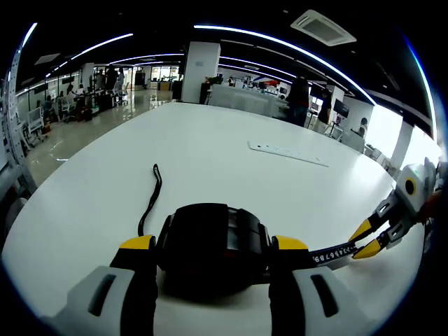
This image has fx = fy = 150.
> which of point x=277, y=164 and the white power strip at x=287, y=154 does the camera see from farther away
The white power strip at x=287, y=154.
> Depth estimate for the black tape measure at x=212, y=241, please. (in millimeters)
73 millimeters.
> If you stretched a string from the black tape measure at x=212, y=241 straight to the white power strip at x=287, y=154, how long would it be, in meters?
0.406 meters.
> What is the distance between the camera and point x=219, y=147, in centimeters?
36.9 centimeters.
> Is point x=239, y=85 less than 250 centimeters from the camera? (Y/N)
N.
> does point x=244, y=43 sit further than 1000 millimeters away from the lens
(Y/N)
Y.
